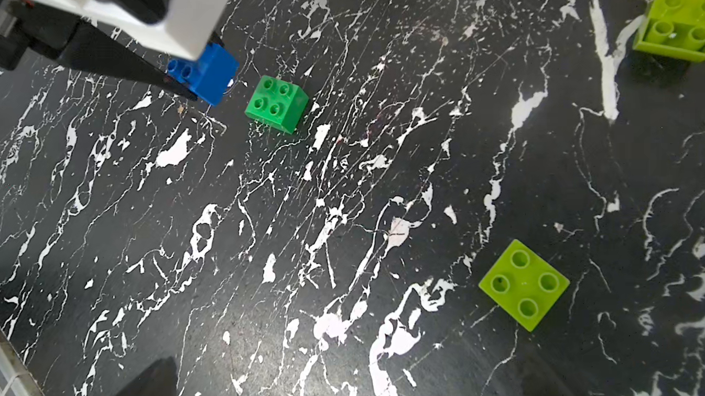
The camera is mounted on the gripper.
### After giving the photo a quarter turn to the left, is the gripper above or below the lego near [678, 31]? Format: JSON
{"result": "below"}

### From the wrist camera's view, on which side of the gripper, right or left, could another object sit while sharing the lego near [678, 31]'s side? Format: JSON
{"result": "right"}

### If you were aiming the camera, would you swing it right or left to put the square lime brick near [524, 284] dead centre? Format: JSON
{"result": "right"}

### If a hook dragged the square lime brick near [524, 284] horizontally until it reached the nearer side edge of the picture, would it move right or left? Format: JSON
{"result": "right"}

